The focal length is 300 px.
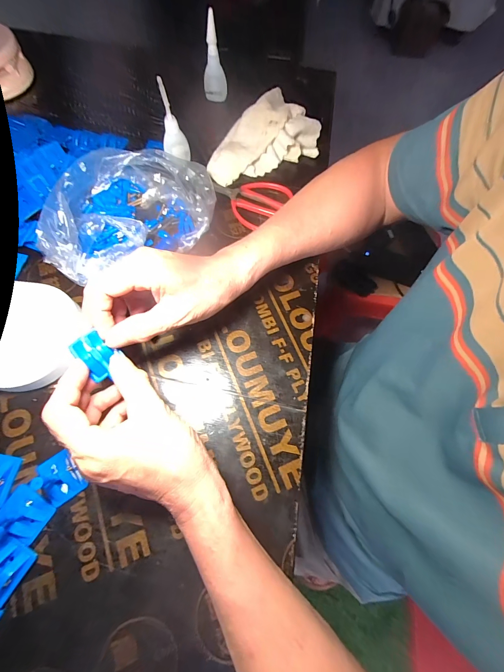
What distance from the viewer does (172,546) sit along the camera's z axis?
274 mm

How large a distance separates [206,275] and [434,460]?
0.269 meters

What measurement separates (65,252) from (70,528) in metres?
0.280

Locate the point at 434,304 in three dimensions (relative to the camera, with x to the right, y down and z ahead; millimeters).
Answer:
(174, -30, 282)

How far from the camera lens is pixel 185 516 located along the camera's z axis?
23.3cm

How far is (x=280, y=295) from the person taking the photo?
1.229ft

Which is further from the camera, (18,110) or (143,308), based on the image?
(18,110)

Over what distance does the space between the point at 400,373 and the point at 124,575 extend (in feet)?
1.075

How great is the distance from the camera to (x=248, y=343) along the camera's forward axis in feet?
1.146

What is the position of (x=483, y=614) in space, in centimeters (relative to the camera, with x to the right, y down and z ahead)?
(15.9, 19.2, 20.4)

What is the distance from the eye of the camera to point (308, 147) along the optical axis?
0.456 m

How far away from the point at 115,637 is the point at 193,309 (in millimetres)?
285

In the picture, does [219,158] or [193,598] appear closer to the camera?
[193,598]

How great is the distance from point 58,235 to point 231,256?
200 millimetres

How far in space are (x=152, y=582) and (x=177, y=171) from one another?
1.506 ft

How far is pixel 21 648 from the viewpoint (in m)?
0.244

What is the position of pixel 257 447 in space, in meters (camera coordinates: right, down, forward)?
(0.006, 0.116, 0.308)

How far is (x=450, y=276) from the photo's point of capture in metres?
0.260

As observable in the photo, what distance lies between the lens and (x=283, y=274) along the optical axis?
384 millimetres

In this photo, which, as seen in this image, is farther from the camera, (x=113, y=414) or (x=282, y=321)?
(x=282, y=321)

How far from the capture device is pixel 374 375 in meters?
0.352
